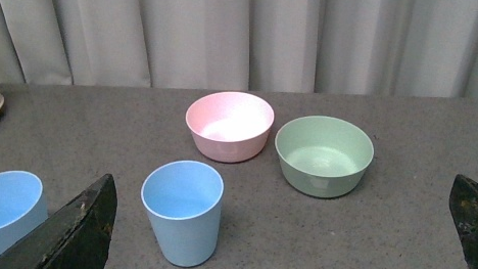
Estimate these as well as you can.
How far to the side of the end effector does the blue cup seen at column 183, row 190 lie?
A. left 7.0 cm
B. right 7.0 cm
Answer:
A.
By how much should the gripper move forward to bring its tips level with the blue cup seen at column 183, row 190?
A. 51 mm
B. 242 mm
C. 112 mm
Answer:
B.
